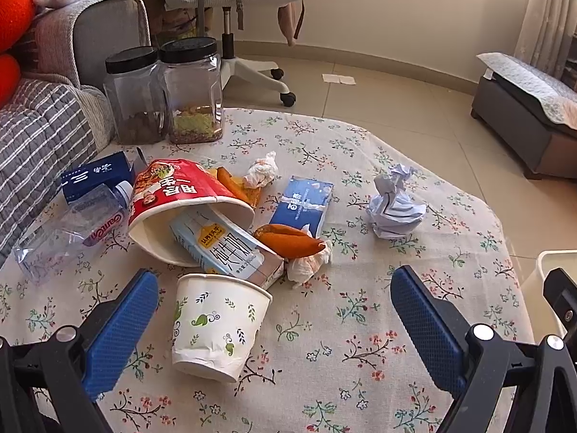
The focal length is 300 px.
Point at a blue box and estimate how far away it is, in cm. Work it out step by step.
Pixel: (303, 205)
Endpoints: (281, 197), (326, 211)
Apparent size = sqrt((326 - 281)^2 + (211 - 197)^2) = 47 px
Actual size: about 5.7 cm
Distance = focal length * actual size / apparent size = 300 * 5.7 / 47 = 36.4 cm
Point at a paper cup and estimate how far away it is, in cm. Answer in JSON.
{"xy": [220, 311], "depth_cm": 21.4}
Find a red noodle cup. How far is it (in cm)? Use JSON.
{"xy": [170, 186], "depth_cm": 27.2}
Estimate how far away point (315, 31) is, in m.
1.625
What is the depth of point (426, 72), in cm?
157.3
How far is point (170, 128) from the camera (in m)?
0.474
